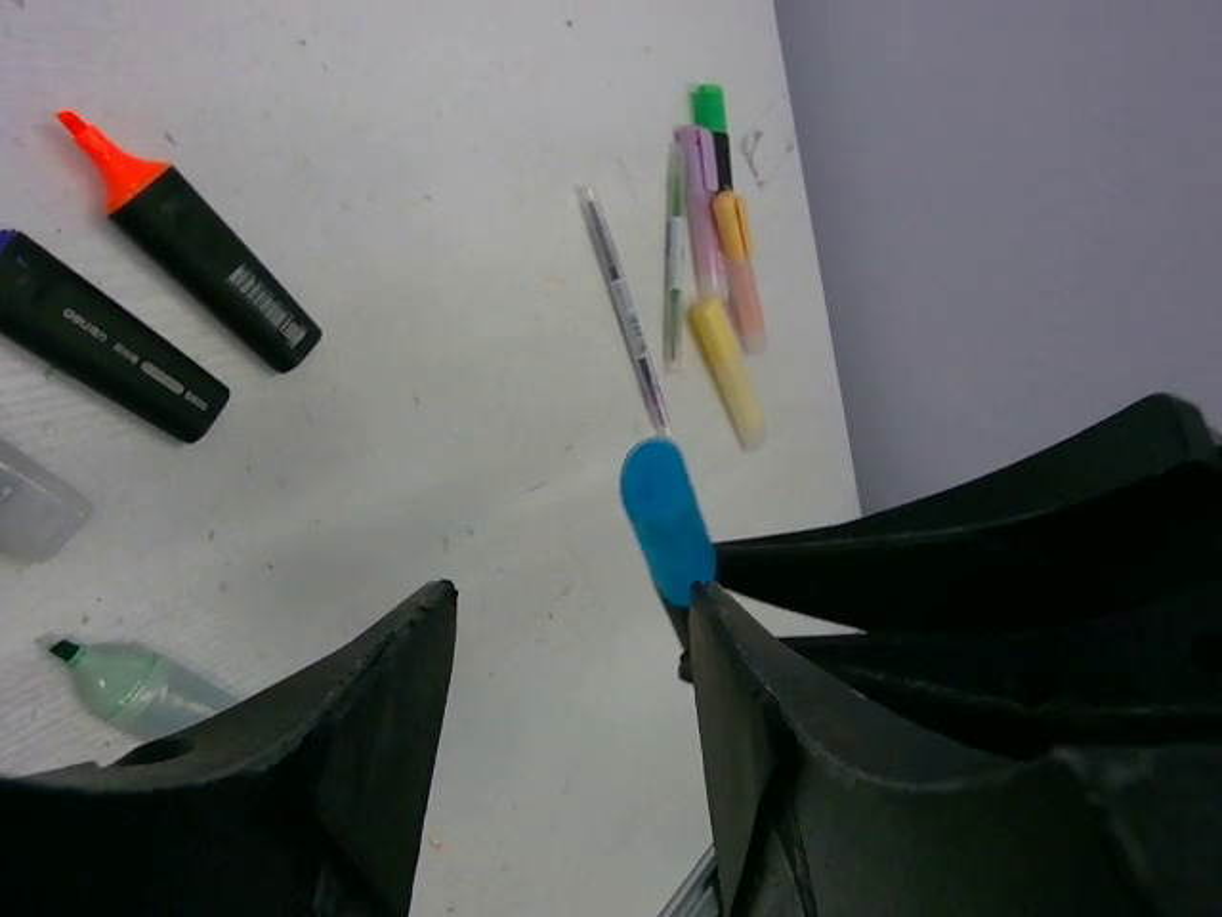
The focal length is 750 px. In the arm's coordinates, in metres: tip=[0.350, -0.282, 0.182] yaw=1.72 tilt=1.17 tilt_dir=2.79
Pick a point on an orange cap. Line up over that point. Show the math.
Orange cap: at (125, 172)
Where the gripper would land: (222, 564)
Offset right in the picture ~ -0.042 m
Offset up in the picture ~ 0.124 m
Picture right, in the arm's axes = (cos(yaw), sin(yaw)) = (cos(1.72), sin(1.72)) = (-0.149, 0.989)
Picture up, in the arm's axes = (-sin(yaw), cos(yaw)) = (-0.989, -0.149)
Move = offset right * picture right + offset up * picture up = -0.042 * (-0.149, 0.989) + 0.124 * (-0.989, -0.149) = (-0.116, -0.060) m
Target = tip + move = (0.350, -0.282) + (-0.116, -0.060) = (0.234, -0.342) m
Distance to move = sqrt((-0.116)**2 + (-0.060)**2) = 0.131 m
Lined up to begin with (within 0.02 m)? 0.131 >= 0.02, so no
